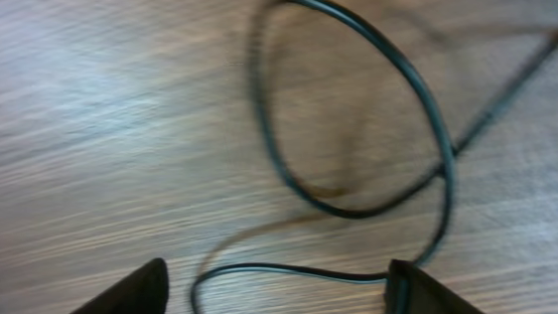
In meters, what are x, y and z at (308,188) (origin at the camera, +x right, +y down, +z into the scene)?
(0.013, 0.013, 0.139)

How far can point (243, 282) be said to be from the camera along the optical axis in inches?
6.22

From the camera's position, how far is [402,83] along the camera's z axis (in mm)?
122

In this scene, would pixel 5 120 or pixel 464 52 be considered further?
pixel 5 120

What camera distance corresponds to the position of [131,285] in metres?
0.07

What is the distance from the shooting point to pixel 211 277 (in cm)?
15.9

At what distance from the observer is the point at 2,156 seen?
0.15m

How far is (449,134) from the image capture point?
0.415ft

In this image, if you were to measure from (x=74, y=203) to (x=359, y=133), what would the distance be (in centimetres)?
13.6

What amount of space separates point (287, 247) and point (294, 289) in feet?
0.08

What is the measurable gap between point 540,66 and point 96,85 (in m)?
0.17

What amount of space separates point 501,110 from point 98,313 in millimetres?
143

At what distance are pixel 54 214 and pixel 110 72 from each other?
0.258 ft

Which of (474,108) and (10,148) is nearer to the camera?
(474,108)

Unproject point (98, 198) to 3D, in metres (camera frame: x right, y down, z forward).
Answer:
(-0.085, 0.019, 0.152)

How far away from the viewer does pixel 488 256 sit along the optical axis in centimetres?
14.1

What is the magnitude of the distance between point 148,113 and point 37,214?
0.08m

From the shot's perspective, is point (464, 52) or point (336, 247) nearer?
point (464, 52)

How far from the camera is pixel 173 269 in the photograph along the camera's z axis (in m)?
0.16

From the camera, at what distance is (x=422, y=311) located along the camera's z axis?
7.5 cm

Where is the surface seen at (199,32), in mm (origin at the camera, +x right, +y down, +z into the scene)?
(-31, -48, 125)
